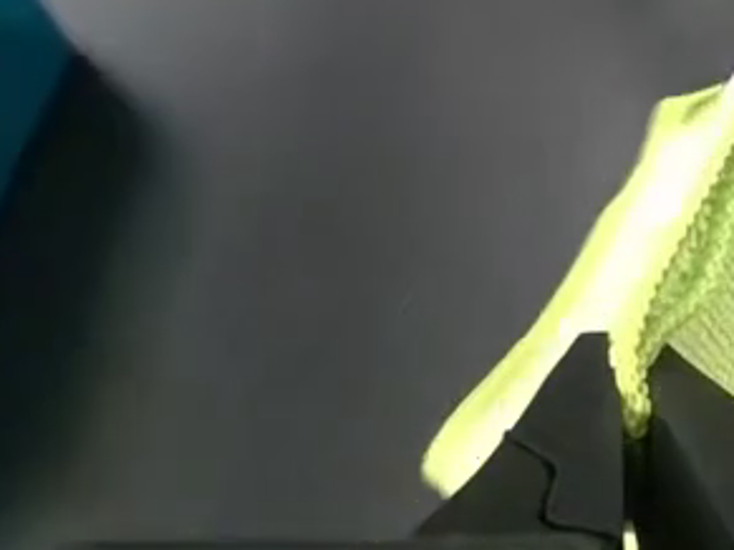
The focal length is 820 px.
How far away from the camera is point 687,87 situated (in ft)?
0.855

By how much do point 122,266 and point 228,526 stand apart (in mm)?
120

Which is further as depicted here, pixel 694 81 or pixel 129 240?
pixel 129 240

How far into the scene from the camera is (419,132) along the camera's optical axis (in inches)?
11.94

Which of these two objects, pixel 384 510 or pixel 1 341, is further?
pixel 1 341

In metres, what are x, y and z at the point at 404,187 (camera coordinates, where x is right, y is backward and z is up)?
(0.014, -0.294, 0.031)

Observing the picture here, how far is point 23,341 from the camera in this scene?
34.0cm

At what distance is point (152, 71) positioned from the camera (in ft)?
1.279

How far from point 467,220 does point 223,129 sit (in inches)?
4.92

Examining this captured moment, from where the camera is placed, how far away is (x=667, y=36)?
27.4 cm

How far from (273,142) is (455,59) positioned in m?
0.079

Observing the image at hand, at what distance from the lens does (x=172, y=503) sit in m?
0.274

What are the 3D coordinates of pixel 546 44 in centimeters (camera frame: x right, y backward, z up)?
(6.7, -29.7, 8.7)

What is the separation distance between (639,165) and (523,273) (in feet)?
0.173

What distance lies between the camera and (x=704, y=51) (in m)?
0.264

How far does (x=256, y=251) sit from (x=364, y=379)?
0.073 metres

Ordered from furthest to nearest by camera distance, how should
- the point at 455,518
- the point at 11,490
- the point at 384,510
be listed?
the point at 11,490 → the point at 384,510 → the point at 455,518

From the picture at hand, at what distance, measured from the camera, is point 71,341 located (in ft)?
1.079

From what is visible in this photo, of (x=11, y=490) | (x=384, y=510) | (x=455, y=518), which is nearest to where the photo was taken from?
(x=455, y=518)

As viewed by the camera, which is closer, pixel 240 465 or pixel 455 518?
pixel 455 518

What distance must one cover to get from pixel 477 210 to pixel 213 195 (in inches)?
4.41

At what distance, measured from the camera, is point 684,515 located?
0.070m

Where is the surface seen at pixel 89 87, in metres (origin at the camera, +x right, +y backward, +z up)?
(-0.124, -0.404, 0.087)
